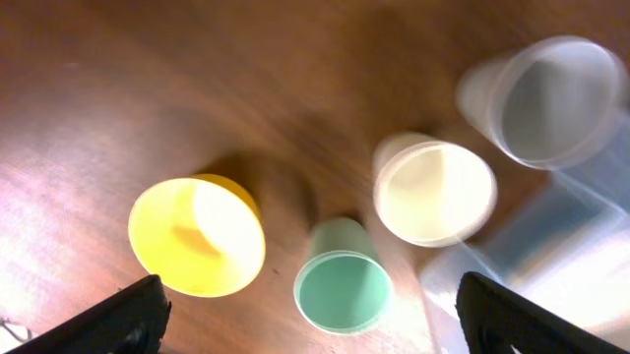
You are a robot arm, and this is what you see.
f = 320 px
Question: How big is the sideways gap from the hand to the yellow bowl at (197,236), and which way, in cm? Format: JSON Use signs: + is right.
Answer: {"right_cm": -12.6}

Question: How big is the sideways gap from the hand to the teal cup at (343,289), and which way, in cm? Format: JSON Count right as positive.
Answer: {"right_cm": 2.5}

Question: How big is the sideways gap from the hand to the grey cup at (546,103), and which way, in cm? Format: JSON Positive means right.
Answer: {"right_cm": 18.4}

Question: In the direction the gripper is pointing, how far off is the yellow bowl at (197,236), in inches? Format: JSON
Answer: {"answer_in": 8.0}

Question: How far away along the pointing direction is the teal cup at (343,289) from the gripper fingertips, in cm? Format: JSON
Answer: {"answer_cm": 15.4}

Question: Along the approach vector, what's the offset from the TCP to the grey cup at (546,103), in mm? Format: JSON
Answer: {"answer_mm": 183}

